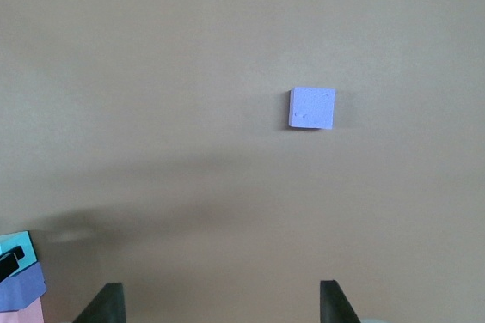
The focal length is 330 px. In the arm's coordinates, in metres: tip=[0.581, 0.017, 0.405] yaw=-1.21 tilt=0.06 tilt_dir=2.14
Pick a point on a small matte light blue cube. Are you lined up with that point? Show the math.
Small matte light blue cube: at (310, 103)
Spot straight below the gripper: (250, 168)
Gap right in the image ≈ 0.093 m
Gap up in the image ≈ 0.105 m
Image right, in the arm's axes = (cos(yaw), sin(yaw)) = (cos(-1.21), sin(-1.21)) = (0.353, -0.936)
Image up, in the arm's axes = (-sin(yaw), cos(yaw)) = (0.936, 0.353)
Move = gap right * image right + gap up * image up = 0.093 * (0.353, -0.936) + 0.105 * (0.936, 0.353) = (0.131, -0.050) m
Target = tip + move = (0.581, 0.017) + (0.131, -0.050) = (0.712, -0.033) m
Distance to move = sqrt(0.131^2 + (-0.050)^2) = 0.140 m
Lined up (within 0.02 m)? 0.140 >= 0.02, so no
